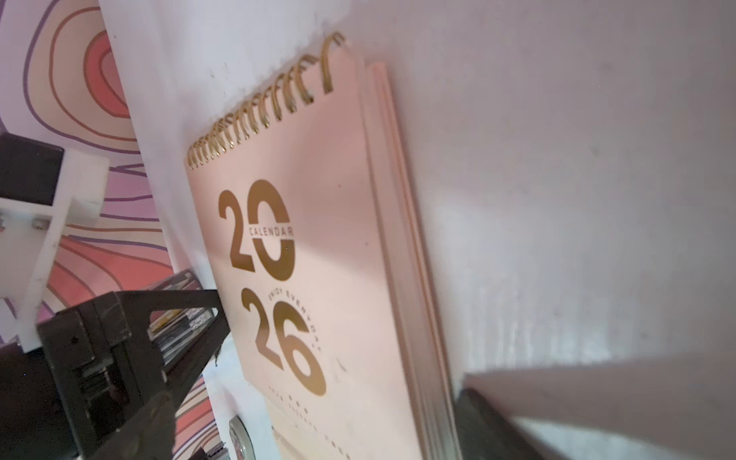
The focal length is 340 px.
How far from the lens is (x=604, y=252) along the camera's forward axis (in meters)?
0.067

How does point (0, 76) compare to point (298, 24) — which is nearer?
point (298, 24)

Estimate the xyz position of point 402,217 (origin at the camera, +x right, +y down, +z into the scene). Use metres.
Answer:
(0.008, -0.003, 0.094)

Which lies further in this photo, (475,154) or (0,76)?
(0,76)

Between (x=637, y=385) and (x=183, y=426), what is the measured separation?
0.558m

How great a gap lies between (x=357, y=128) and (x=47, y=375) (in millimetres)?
169

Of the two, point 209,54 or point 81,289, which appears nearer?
point 209,54

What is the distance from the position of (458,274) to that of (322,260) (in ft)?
0.151

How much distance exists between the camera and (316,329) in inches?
5.24

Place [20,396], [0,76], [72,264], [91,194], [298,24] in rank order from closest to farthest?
1. [298,24]
2. [20,396]
3. [91,194]
4. [0,76]
5. [72,264]

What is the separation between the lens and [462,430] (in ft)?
0.318

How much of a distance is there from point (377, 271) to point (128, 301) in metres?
0.141

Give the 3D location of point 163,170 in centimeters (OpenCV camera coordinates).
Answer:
(-18.1, -4.9, 27.3)

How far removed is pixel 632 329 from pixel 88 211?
217 mm

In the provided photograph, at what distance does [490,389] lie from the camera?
95 mm

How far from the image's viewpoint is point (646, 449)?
0.073 meters

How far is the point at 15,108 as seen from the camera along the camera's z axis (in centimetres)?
29.8

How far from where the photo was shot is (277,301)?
5.94 inches

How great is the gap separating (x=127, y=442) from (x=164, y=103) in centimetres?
22.0

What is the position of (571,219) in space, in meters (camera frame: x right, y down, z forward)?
(0.037, -0.002, 0.069)

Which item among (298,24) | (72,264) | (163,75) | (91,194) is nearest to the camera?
(298,24)

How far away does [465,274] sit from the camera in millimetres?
89

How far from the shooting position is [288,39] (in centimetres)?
10.4
